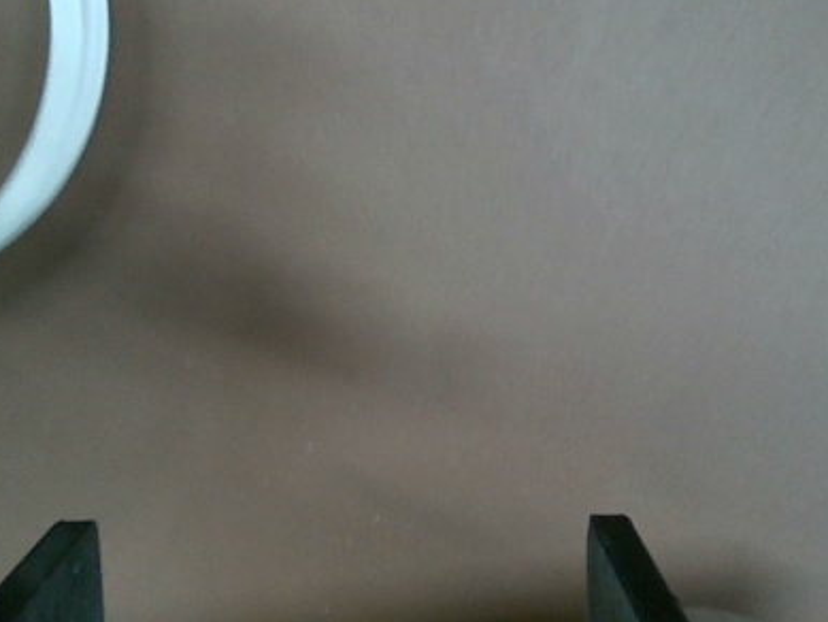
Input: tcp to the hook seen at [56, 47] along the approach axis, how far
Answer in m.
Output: Estimated 0.045 metres.
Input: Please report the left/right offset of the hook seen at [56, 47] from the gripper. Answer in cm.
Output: Roughly 7.4 centimetres to the left for the hook seen at [56, 47].
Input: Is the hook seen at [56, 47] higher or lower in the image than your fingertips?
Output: In the image, the hook seen at [56, 47] appears higher than the fingertips.
